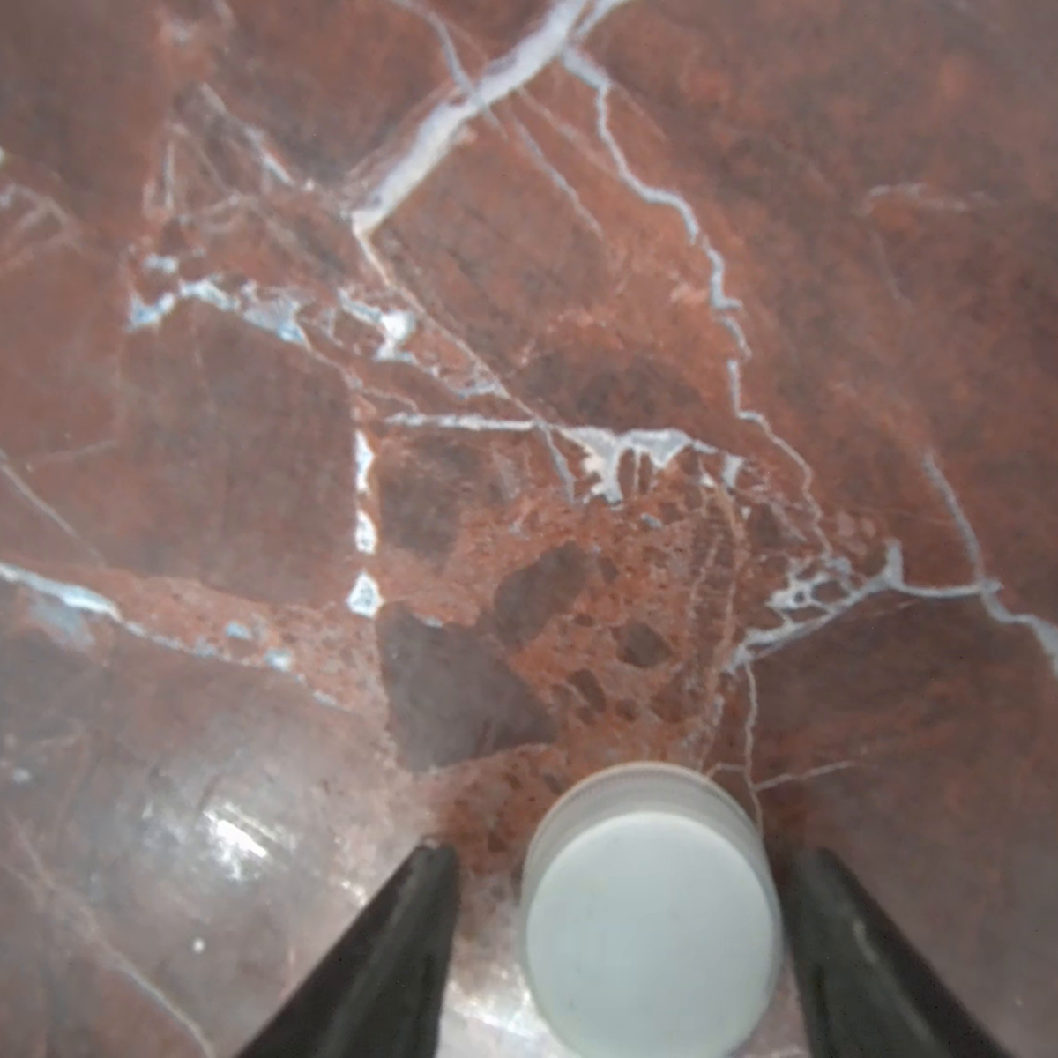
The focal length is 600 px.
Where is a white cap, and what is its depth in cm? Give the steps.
Location: (651, 931)
Edge pixels: (522, 910), (778, 910)
Size in the image = 778 - 522 = 256 px
Actual size ≈ 3.8 cm
Distance from the camera = focal length × actual size / size in the image = 600 × 3.8 / 256 = 8.9 cm
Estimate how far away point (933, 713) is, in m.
0.097
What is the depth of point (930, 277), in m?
0.095
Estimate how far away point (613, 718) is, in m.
0.097
